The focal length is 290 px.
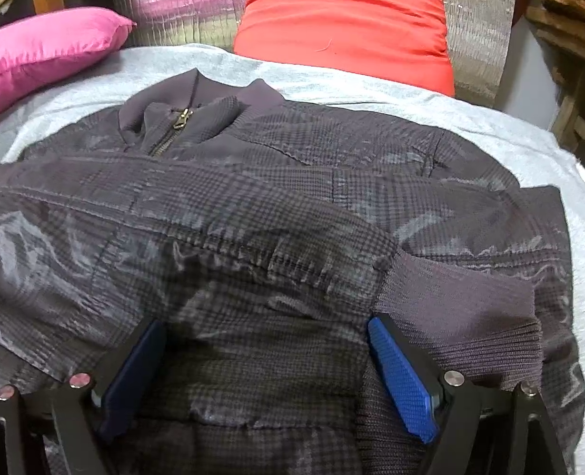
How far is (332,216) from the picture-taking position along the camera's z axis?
4.55 inches

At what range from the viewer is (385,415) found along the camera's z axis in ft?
0.27

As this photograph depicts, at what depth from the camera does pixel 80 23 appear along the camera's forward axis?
8.38 inches

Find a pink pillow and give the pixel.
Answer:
(15,60)

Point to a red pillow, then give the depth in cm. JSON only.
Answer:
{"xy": [343, 13], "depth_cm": 36.6}

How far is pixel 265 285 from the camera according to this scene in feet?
0.34

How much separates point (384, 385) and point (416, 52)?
46.5cm

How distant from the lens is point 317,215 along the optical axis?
114 millimetres

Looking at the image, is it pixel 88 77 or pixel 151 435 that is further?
pixel 88 77

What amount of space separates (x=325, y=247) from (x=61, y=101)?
36.1cm

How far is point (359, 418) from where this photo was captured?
0.08m

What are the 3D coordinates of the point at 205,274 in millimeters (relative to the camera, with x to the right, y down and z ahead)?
(-31, 13, 103)

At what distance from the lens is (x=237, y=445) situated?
6.9 centimetres

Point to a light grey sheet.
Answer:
(581, 246)

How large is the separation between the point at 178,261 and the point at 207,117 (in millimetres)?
151

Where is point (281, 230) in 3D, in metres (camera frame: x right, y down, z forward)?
(-0.004, -0.003, 0.108)

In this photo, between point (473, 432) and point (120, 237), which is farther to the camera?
point (120, 237)

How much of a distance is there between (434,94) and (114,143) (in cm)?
37.2

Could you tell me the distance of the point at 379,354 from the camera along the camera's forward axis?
95 mm

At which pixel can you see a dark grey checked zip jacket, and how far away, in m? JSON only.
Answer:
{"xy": [258, 198], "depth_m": 0.113}

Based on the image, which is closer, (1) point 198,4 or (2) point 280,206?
(2) point 280,206
